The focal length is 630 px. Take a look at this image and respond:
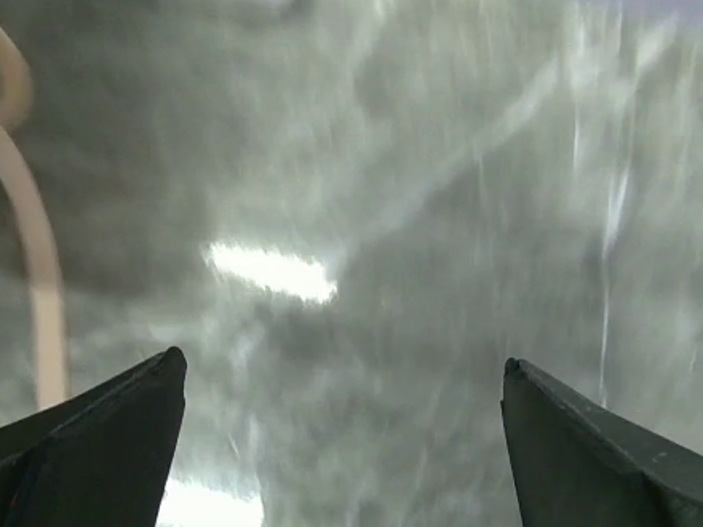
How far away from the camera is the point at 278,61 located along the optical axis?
233 millimetres

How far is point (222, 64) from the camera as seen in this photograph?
0.765 feet

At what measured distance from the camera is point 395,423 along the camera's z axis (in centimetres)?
23.0

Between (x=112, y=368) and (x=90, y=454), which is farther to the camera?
(x=112, y=368)

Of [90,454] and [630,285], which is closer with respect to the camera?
[90,454]

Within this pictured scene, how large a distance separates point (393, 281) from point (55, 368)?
129 mm

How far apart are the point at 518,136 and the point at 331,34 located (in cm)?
7.8

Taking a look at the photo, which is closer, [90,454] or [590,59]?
[90,454]

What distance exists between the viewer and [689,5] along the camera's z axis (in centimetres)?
22.7

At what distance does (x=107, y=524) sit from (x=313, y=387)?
12.8cm

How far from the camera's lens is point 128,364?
23.2 cm

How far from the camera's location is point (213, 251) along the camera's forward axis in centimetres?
23.2

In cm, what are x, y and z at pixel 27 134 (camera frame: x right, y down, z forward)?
(-11.9, -4.7, 23.4)

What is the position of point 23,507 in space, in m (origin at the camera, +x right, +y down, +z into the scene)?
(-0.043, 0.032, 0.081)

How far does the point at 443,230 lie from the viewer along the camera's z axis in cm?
23.1

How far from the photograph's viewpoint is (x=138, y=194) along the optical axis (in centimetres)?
23.3

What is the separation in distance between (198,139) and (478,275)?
114 mm

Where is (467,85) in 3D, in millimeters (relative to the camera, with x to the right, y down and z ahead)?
(43, -65, 232)

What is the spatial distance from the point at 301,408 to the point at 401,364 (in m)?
0.041

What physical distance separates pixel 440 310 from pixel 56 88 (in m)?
0.163

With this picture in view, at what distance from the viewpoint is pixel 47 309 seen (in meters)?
0.232
